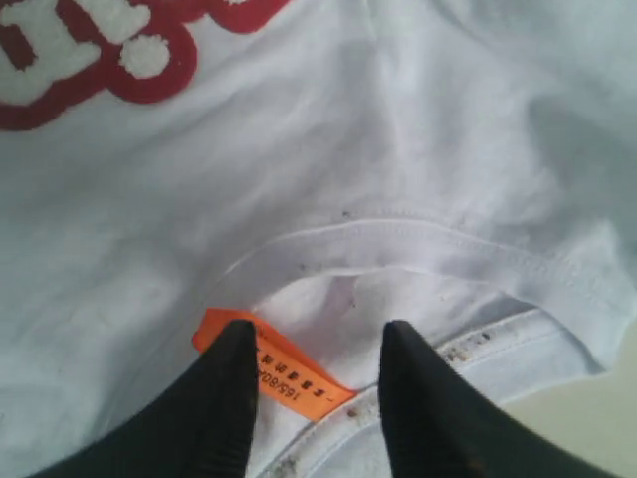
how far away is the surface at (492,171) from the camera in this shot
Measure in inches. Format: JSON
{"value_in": 6.8}

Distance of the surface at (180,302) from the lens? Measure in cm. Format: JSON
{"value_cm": 17.2}

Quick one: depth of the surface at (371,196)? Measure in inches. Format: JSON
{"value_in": 7.1}

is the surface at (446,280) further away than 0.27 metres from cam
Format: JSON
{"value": false}

